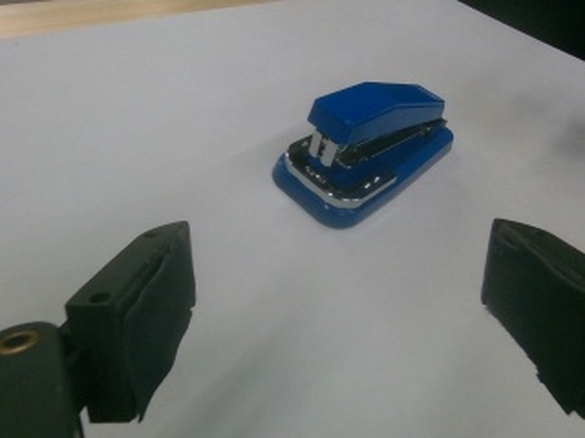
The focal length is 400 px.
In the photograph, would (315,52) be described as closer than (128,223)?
No

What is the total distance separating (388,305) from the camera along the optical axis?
0.604ft

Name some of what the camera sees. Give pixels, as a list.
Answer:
- stapler (364,150)

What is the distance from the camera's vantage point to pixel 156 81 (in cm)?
26.6

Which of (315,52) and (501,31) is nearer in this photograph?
(315,52)

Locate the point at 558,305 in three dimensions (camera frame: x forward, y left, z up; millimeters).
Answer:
(71, -49, -16)

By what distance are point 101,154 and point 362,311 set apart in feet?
0.52

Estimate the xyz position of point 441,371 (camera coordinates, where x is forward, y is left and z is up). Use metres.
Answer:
(0.167, -0.064, -0.065)

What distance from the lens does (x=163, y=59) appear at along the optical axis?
0.28 metres

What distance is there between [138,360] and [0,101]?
0.22m

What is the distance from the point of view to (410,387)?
0.525 feet

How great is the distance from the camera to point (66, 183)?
196 millimetres

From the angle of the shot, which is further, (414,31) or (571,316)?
(414,31)

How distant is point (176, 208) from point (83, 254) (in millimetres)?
47

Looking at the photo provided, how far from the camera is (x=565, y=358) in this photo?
7.0 centimetres

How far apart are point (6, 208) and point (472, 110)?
0.33 metres

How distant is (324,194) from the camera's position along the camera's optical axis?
0.673 feet

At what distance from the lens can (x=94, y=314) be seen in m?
0.06
